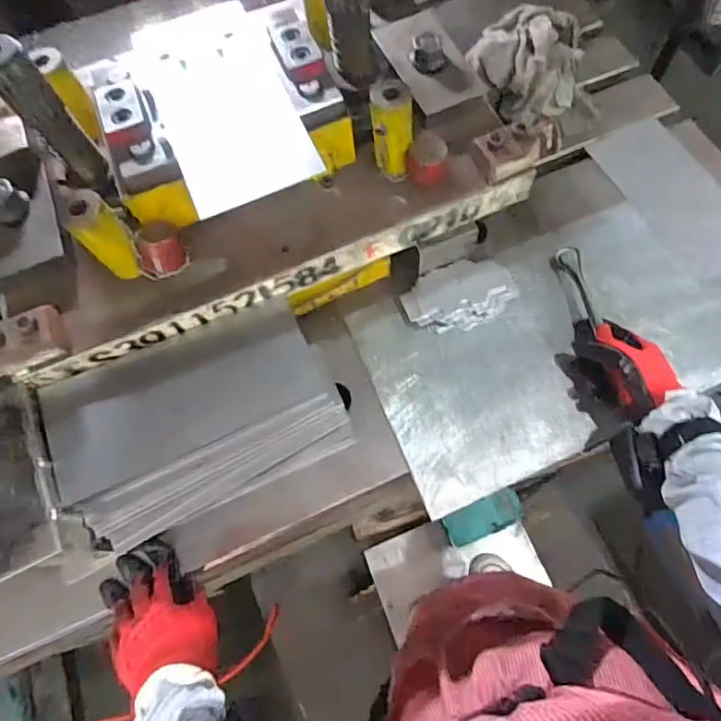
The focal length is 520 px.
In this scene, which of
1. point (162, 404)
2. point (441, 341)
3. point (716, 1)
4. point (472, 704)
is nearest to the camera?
point (472, 704)

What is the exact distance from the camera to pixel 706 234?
25.57 inches

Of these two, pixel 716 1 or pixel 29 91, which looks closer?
pixel 29 91

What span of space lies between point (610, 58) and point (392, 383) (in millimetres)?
665

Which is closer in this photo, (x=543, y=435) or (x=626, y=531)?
(x=543, y=435)

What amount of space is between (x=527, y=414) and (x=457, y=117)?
34.8 cm

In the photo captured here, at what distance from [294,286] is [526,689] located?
417 mm

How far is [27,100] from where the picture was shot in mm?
453

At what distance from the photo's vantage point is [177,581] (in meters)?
0.550

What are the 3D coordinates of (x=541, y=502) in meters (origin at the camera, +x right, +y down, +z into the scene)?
(0.485, 0.373, 1.400)

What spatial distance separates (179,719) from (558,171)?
745mm

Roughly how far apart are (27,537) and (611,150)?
32.20 inches

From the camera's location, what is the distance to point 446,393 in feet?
2.014

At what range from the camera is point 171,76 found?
525 millimetres

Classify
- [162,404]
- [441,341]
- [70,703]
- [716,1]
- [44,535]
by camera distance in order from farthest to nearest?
[716,1], [70,703], [441,341], [162,404], [44,535]

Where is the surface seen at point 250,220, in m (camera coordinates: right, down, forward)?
(-0.119, -0.155, 0.568)

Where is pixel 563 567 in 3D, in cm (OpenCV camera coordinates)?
(52.3, 52.4, 135.6)

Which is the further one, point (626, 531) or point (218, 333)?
point (626, 531)

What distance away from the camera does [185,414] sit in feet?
1.820

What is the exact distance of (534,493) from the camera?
4.612 feet

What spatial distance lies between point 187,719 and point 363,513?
3.120 ft

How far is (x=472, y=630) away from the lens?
51.9 cm

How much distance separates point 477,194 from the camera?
547 mm
